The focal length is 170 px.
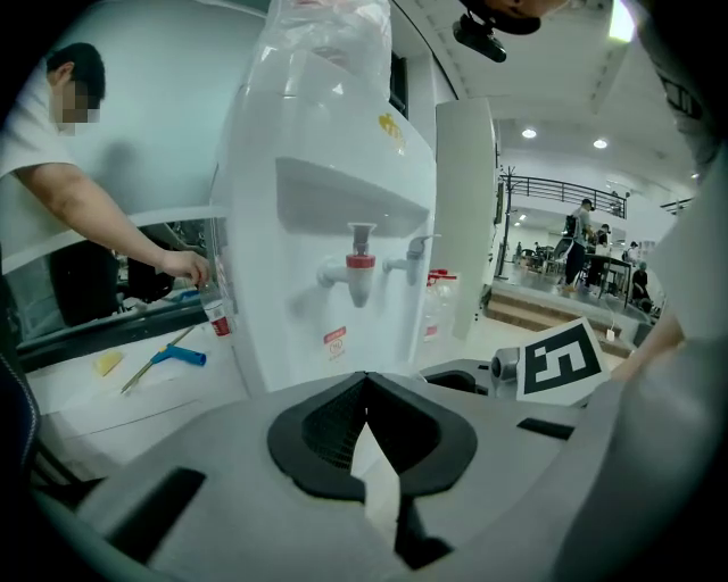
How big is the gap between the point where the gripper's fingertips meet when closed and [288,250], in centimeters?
11.5

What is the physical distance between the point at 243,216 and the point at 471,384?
0.759 ft

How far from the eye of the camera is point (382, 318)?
276 mm

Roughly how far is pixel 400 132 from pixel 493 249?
195.7 cm

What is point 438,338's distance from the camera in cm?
94.4

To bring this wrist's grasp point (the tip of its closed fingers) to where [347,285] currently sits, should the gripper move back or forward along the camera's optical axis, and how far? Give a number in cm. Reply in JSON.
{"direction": "forward", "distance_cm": 9.3}

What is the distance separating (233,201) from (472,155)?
57.39 inches

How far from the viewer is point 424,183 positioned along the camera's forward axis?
0.733 ft

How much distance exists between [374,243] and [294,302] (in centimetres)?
12.9

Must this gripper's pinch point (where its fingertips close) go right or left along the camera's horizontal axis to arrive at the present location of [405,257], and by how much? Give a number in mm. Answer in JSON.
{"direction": "right", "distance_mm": 64}

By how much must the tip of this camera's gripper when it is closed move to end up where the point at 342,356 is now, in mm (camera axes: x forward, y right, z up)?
(113, -36, -39)

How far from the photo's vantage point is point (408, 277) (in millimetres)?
233

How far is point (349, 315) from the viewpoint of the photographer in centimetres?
21.6

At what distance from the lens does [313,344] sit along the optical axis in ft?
0.595

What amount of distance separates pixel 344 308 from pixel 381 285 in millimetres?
76

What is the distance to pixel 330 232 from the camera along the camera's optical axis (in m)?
0.166

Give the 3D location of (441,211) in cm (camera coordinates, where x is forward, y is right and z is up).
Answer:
(115.0, 58.1, 57.1)

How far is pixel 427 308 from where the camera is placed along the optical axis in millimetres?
905

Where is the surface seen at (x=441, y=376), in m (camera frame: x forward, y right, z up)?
(0.168, 0.086, -0.098)

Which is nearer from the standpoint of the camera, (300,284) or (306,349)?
(300,284)

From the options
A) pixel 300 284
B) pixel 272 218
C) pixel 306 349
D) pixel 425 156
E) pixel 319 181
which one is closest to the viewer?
pixel 272 218

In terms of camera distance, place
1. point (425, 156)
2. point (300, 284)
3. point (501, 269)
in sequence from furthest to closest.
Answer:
1. point (501, 269)
2. point (425, 156)
3. point (300, 284)

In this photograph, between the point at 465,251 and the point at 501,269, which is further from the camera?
the point at 501,269

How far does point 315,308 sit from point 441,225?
50.43 inches

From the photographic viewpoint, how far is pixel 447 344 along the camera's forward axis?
1.057 m

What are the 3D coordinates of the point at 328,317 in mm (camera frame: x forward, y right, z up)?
(190, -40, -33)

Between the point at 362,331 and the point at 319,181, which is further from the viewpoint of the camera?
the point at 362,331
